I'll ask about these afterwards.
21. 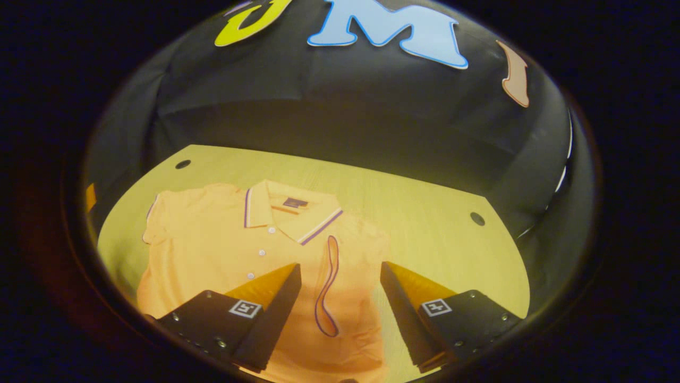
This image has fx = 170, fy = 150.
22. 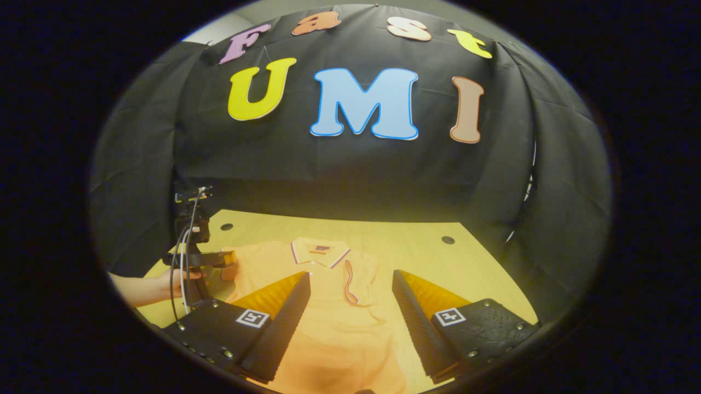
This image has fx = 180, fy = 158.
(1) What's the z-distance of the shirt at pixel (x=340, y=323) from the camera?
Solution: 27.3 centimeters.
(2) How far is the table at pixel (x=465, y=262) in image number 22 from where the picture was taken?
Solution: 44.9 centimeters.
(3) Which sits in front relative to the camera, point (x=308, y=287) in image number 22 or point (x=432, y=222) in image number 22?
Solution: Point (x=308, y=287) in image number 22.
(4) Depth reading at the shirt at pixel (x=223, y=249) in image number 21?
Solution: 18.6 centimeters.
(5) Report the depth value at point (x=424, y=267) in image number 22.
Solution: 44.7 centimeters.
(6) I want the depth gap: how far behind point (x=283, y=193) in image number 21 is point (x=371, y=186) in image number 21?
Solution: 8.5 centimeters.
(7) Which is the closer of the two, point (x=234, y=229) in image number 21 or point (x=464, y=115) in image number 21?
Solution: Point (x=234, y=229) in image number 21.
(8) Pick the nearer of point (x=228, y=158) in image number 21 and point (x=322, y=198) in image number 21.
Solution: Point (x=322, y=198) in image number 21.
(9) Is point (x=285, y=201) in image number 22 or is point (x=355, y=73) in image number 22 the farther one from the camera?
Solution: Point (x=285, y=201) in image number 22.
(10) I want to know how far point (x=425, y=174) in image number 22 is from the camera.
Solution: 59.8 centimeters.
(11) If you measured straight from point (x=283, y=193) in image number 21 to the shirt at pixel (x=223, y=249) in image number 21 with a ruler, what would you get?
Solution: 16.1 centimeters.
